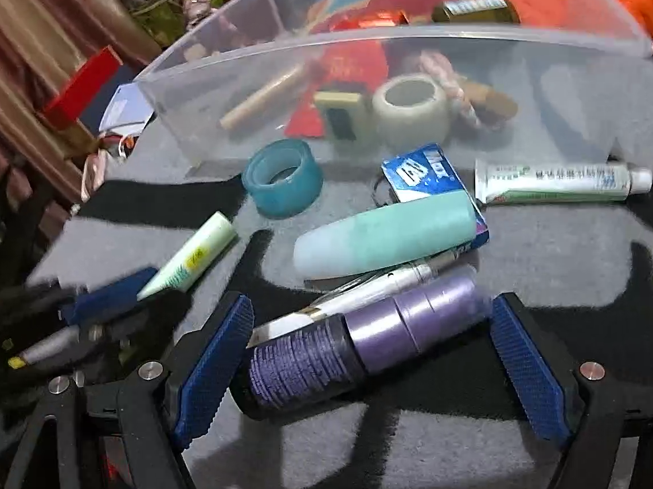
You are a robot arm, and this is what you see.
Query: To touch the teal tape roll and then the teal bottle at (382, 240), should the gripper travel to the left or right?
Result: Right.
Query: If you ran np.flipud on the photo, which side would the white tube appear on, left or right?
Result: Right.
Query: In photo terms, if a rope tied to the white tube is pulled rightwards, does the white tube move toward the centre or away from the centre?
Result: Away from the centre.
Query: The arm must reach the teal bottle at (382, 240), starting from the teal tape roll; which direction across the image is that, right or left?
Result: Right.
